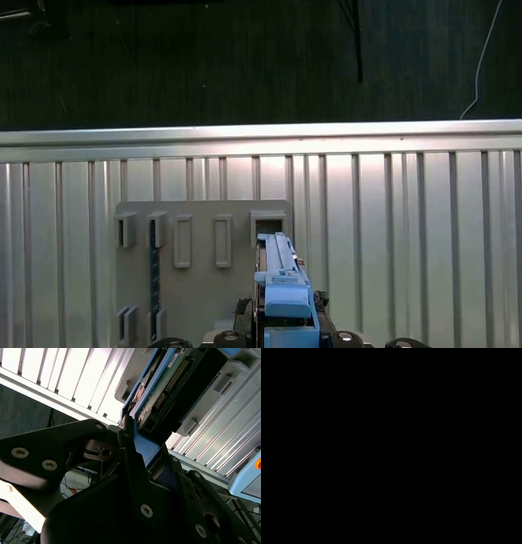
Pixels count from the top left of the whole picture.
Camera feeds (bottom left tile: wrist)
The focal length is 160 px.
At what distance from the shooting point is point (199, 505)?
0.273 feet

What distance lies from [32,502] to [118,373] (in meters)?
0.327

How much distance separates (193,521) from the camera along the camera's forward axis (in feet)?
0.235

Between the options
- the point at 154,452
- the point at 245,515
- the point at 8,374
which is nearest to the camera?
the point at 154,452

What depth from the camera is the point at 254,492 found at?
1.543 feet

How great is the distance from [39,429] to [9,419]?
23.6 centimetres

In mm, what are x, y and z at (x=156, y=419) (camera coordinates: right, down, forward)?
(21, -20, 127)

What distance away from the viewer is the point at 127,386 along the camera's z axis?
33.8cm

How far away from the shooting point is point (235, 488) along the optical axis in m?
0.453

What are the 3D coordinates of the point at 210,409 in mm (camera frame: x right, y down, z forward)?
(190, -84, 378)

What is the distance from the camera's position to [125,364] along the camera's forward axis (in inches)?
13.00

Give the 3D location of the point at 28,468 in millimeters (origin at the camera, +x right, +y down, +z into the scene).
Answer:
(-40, 9, 63)

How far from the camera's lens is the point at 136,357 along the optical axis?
319mm

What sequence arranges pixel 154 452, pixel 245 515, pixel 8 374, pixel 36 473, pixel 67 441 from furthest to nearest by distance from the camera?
pixel 245 515, pixel 8 374, pixel 154 452, pixel 67 441, pixel 36 473

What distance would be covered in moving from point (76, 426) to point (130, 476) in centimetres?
4.7

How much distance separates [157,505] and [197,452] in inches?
15.97

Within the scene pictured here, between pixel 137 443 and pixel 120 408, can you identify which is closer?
pixel 137 443

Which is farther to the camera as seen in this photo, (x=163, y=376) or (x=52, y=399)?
(x=52, y=399)

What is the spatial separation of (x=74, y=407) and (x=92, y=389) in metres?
0.064

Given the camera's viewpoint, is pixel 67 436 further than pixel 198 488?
No

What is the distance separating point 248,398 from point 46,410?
127.1 cm

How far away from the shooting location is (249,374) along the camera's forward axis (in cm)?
33.9

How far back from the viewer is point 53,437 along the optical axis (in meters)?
0.083
